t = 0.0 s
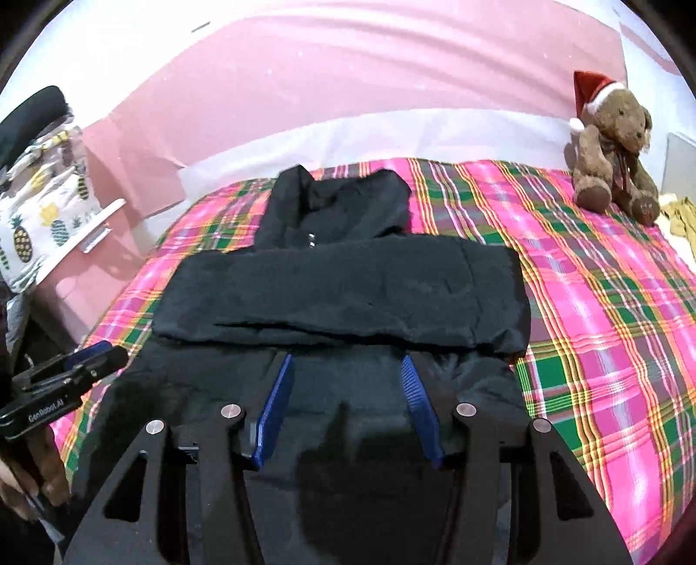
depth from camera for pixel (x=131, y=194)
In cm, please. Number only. 90.4
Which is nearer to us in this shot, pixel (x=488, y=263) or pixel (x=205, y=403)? pixel (x=205, y=403)
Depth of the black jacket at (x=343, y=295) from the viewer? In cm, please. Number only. 26.3
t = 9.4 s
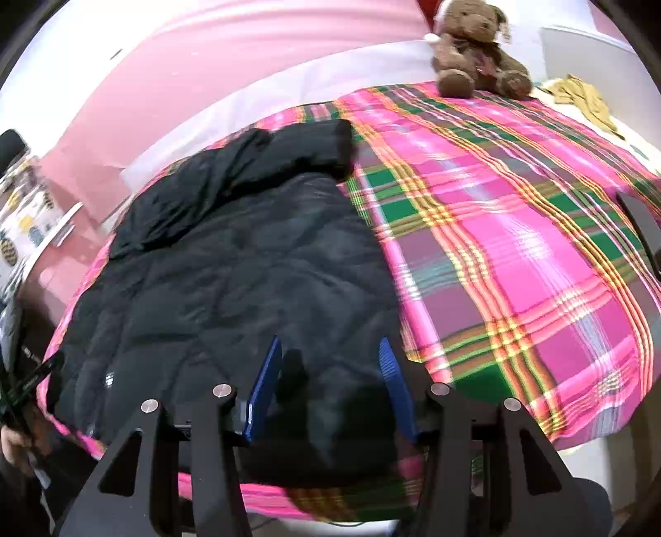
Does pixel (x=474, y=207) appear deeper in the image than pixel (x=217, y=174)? No
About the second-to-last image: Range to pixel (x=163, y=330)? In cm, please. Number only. 30.9
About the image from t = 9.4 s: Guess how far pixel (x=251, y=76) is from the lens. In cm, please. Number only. 64.9
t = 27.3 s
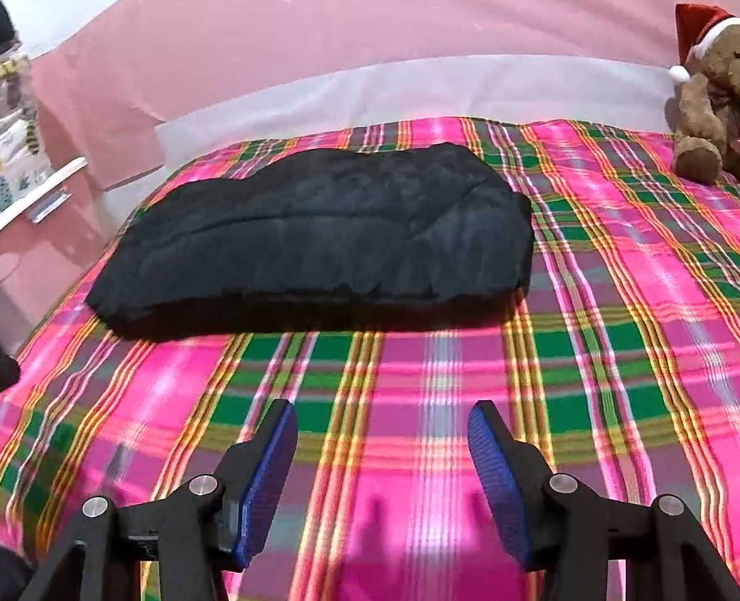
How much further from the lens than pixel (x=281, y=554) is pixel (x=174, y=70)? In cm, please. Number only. 61.1
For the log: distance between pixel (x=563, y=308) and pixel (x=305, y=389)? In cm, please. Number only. 25.7
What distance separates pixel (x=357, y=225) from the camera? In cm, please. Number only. 33.6
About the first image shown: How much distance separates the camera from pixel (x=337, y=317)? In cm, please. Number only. 24.8
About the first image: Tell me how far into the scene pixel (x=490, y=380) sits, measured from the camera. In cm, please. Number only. 20.3
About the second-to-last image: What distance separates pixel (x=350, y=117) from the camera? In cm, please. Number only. 55.6
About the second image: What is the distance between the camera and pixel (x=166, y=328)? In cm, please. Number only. 17.3
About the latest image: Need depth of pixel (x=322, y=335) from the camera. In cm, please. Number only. 37.0
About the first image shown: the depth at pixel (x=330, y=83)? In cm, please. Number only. 58.4
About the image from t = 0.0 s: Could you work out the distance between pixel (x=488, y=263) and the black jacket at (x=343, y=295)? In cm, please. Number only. 16.7
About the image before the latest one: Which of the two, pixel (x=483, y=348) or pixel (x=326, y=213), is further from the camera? pixel (x=326, y=213)
